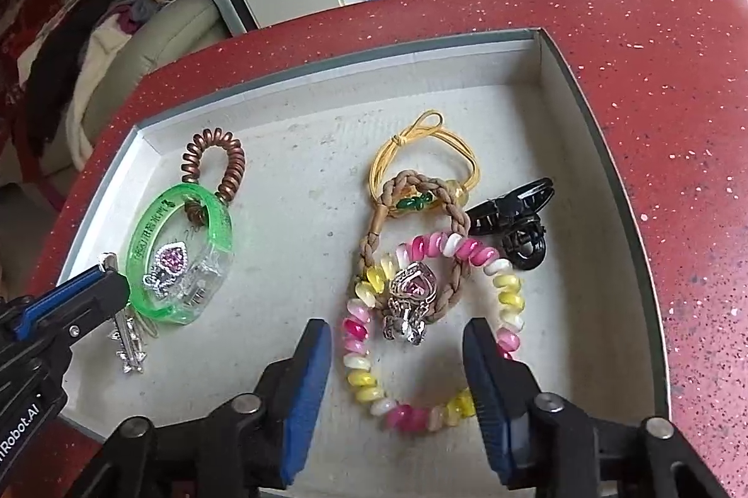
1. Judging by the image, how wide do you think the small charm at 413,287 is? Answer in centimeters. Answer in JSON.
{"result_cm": 1.6}
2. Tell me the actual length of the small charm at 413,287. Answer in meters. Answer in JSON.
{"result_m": 0.028}
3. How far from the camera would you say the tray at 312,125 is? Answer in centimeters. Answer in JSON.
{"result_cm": 22.5}
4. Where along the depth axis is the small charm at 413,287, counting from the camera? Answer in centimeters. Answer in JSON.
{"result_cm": 14.1}
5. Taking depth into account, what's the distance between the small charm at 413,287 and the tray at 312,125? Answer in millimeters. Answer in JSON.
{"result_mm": 132}
